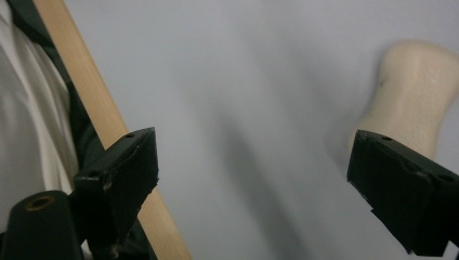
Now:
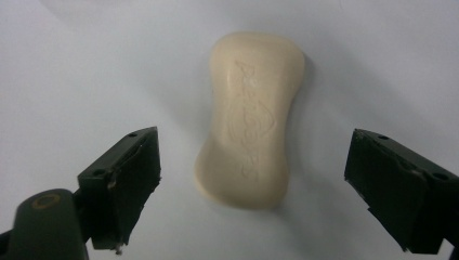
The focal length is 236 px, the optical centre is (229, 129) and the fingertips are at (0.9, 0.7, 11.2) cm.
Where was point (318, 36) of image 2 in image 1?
out of view
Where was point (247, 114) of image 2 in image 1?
[423, 101]
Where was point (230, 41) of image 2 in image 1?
[416, 44]
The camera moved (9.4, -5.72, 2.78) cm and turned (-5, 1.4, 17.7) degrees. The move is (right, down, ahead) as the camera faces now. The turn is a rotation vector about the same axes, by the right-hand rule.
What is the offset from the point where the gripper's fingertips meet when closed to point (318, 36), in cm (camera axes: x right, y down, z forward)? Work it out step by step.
In image 1: out of view, so can't triangulate
Estimated depth ≈ 14.4 cm
Right of the camera = (x − centre x) × depth ÷ focal length = (318 − 229) × 14.4 ÷ 236 = 5.4 cm
Down from the camera = (y − centre y) × depth ÷ focal length = (36 − 129) × 14.4 ÷ 236 = -5.7 cm
Offset = (right, down, depth) − fingertips = (5.4, -5.7, 14.4) − (0.9, 0.7, 11.2) = (4.5, -6.4, 3.2) cm
Between the fingers? no
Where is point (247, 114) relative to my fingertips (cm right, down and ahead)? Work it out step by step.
In image 1: (423, 101)
Lens distortion: small
Corrected for the turn = (423, 101) rotated by (5, -1.4, -17.7) degrees = (397, 23)
Parallax in x = 397 − 247 = 150 px
Pixels from centre = 397 − 229 = 168 px
Depth = (focal length × move right − pixels from centre × move ahead) ÷ parallax = (236 × 9.4 − 168 × 2.78) ÷ 150 = (2218.4 − 467.04) ÷ 150 = 1751.36 ÷ 150 = 11.7 cm
Right of the camera = (x − centre x) × depth ÷ focal length = (247 − 229) × 11.7 ÷ 236 = 0.9 cm
Down from the camera = (y − centre y) × depth ÷ focal length = (114 − 129) × 11.7 ÷ 236 = -0.7 cm
Offset = (right, down, depth) − fingertips = (0.9, -0.7, 11.7) − (0.9, 0.7, 11.2) = (0.0, -1.4, 0.5) cm
Between the fingers? maybe
